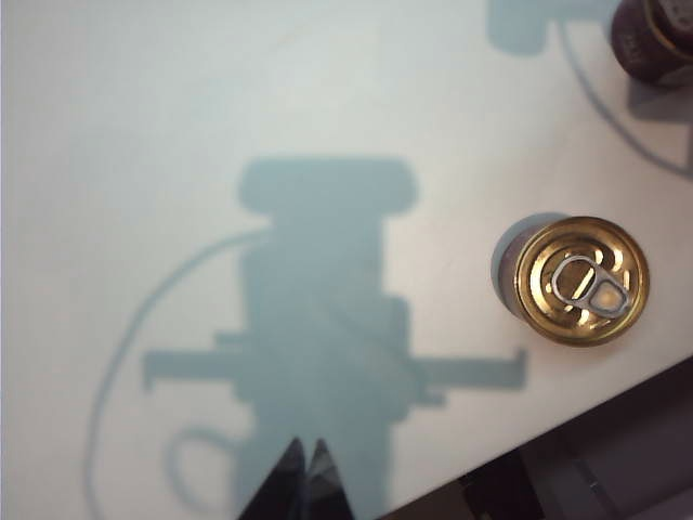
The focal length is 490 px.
(1) Tell me the distance from the viewpoint to the spot at (396, 372). Answer in cm. Return JSON.
Solution: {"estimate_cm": 25.0}
(2) How much farther away does the spot at (429, 458) sit than the spot at (569, 321), in cm? Return JSON.
Solution: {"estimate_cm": 4.1}
(3) depth from camera for the spot at (5, 169)
Answer in cm. Return JSON.
Solution: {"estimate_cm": 26.4}
(4) distance from the spot at (429, 458) to the spot at (569, 321), in cm? Return JSON.
Solution: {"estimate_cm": 10.1}
(5) i need the depth for the spot at (379, 288)
Answer in cm. Return JSON.
Solution: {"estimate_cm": 24.9}
(6) Checking: how far is the spot at (397, 171) from my camera right now, in cm? Return JSON.
Solution: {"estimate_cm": 24.6}
(7) If you measured straight from the spot at (397, 171) to the spot at (379, 288) with a ruler, what would you get, in cm? Return JSON.
Solution: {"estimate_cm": 6.0}
(8) Guess how far the spot at (528, 366) is from the lens. Answer in cm. Return JSON.
Solution: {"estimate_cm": 24.4}
